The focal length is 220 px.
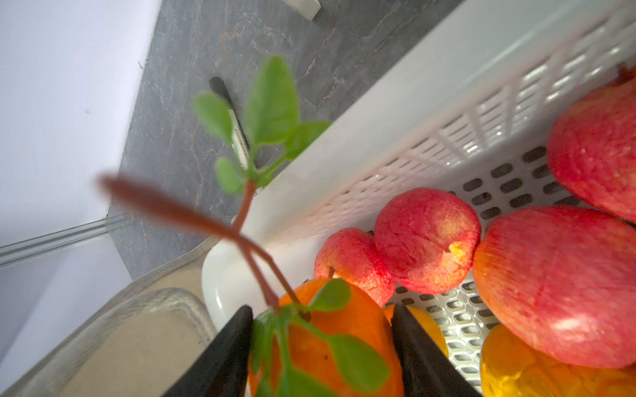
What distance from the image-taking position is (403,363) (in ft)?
0.220

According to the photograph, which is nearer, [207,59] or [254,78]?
[254,78]

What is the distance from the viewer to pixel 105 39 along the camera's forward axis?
29.3cm

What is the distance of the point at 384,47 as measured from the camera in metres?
0.152

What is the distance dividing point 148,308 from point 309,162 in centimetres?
15.7

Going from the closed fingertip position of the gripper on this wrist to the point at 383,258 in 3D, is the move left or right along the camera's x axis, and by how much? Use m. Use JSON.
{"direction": "right", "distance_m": 0.037}

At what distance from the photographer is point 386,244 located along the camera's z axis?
123 mm

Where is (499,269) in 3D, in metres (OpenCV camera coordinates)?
(0.078, 0.032, 0.097)

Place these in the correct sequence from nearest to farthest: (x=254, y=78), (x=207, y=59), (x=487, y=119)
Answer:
(x=487, y=119), (x=254, y=78), (x=207, y=59)

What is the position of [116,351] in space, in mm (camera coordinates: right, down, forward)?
(-152, 112, 166)

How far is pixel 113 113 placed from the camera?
15.01 inches

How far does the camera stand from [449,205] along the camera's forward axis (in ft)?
0.359

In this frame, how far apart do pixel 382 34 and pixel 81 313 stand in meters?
0.814

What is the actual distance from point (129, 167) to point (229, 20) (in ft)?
1.179

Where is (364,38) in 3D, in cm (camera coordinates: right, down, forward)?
(3.1, -10.1, 15.7)

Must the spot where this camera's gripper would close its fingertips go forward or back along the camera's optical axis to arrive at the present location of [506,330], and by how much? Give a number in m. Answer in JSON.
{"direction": "forward", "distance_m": 0.029}

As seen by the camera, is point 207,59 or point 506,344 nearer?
point 506,344

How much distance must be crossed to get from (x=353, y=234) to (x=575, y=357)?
0.339 ft

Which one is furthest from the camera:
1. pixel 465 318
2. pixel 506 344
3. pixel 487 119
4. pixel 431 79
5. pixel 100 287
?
pixel 100 287

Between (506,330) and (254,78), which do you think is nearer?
(506,330)

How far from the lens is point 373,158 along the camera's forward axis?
0.069 meters

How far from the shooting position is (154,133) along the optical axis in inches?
13.40

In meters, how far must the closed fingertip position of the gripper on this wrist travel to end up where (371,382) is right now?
0.037

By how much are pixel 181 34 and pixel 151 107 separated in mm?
124

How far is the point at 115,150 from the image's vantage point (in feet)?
1.429

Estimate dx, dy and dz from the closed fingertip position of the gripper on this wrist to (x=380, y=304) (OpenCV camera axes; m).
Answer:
(0.039, 0.016, 0.045)

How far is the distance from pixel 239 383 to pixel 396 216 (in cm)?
9.5
